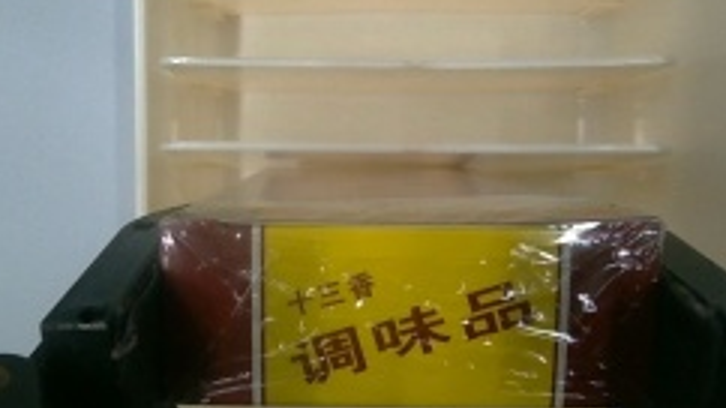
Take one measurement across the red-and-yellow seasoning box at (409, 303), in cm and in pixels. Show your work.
Real span: about 5.3 cm
Edges: (166, 303), (652, 303)
Apparent span = 652 - 166 = 486 px
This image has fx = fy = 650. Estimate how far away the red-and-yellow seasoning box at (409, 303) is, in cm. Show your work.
Distance = focal length * real span / apparent span = 650 * 5.3 / 486 = 7.1 cm
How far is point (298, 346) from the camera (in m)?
0.068
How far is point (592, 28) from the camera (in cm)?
20.8
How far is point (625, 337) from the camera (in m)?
0.071
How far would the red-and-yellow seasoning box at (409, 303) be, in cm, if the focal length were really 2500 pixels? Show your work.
Distance = focal length * real span / apparent span = 2500 * 5.3 / 486 = 27.3 cm
